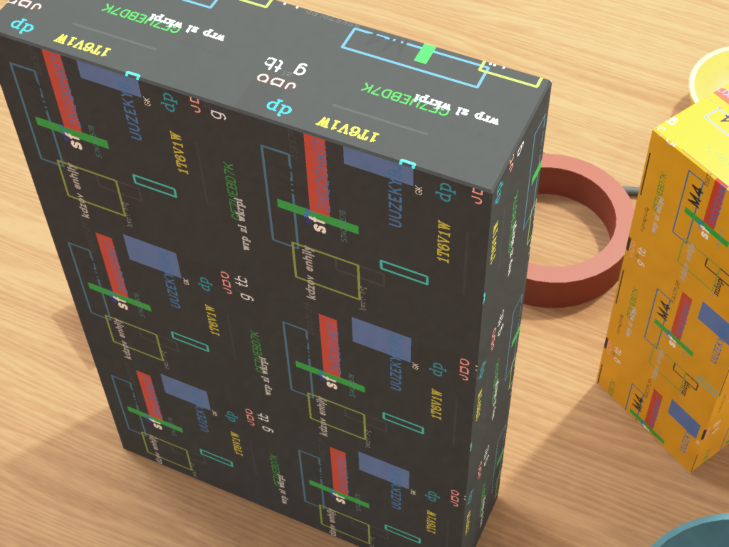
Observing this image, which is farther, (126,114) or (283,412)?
(283,412)

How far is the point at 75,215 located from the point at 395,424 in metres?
0.157

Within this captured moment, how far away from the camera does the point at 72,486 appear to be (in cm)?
66.2

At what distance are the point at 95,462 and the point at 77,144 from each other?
249 millimetres

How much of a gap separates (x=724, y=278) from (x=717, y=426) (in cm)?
11.4

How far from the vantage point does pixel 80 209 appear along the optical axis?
50.7 cm

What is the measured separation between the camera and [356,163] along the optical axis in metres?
0.410

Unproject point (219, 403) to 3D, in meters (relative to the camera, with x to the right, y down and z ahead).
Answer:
(-0.067, 0.060, 0.584)

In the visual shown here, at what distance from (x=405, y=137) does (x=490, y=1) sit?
51.2 cm

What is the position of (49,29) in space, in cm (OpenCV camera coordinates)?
(-11.0, -8.5, 44.3)

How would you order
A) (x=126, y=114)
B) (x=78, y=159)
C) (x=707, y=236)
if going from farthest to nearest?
1. (x=707, y=236)
2. (x=78, y=159)
3. (x=126, y=114)

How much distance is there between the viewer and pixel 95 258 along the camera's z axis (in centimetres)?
53.3

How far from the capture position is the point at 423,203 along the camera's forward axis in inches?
16.17

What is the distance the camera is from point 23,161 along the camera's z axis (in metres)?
0.806

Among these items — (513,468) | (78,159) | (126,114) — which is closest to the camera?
(126,114)

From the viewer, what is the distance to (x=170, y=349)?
0.565 m

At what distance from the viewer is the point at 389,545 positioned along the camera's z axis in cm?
62.0

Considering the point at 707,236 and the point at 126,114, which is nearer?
the point at 126,114

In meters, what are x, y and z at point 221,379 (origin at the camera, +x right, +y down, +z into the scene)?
(-0.064, 0.048, 0.566)

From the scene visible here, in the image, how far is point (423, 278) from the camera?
44.1 cm

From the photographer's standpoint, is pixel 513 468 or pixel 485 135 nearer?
pixel 485 135

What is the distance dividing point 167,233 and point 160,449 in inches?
7.65

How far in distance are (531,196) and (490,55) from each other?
418 millimetres
